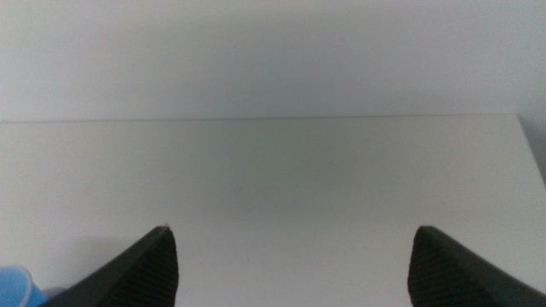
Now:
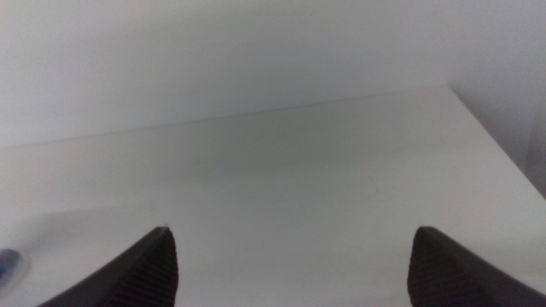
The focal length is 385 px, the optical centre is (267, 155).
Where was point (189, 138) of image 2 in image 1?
[233, 149]
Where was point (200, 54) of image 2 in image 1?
[252, 62]
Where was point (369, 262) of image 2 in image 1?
out of view
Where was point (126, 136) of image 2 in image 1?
[165, 130]
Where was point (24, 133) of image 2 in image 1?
[57, 114]
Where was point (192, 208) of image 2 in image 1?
[244, 266]
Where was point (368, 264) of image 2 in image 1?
out of view
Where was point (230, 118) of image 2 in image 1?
[276, 123]
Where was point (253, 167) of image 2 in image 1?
[305, 214]
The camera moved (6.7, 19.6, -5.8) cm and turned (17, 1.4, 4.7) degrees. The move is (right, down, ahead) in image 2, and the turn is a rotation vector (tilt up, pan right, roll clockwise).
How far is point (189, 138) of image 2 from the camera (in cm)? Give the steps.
Match in image 1: (233, 149)
Lens distortion: small
With the camera's turn undone = (233, 149) rotated by (-17, -1.4, -4.7) degrees = (226, 270)
Disparity in y = 270 − 138 = 132 px
Pixels from centre = 270 − 155 = 115 px
Depth = (focal length × move down − pixels from centre × move ahead) ÷ disparity = (385 × 19.6 − 115 × (-5.8)) ÷ 132 = (7546 − (-667)) ÷ 132 = 8213 ÷ 132 = 62.2 cm
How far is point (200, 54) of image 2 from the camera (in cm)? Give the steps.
Match in image 1: (252, 62)
Lens distortion: small
With the camera's turn undone = (252, 62) rotated by (-17, -1.4, -4.7) degrees = (240, 180)
Disparity in y = 180 − 54 = 126 px
Pixels from centre = 180 − 155 = 25 px
Depth = (focal length × move down − pixels from centre × move ahead) ÷ disparity = (385 × 19.6 − 25 × (-5.8)) ÷ 126 = (7546 − (-145)) ÷ 126 = 7691 ÷ 126 = 61.0 cm
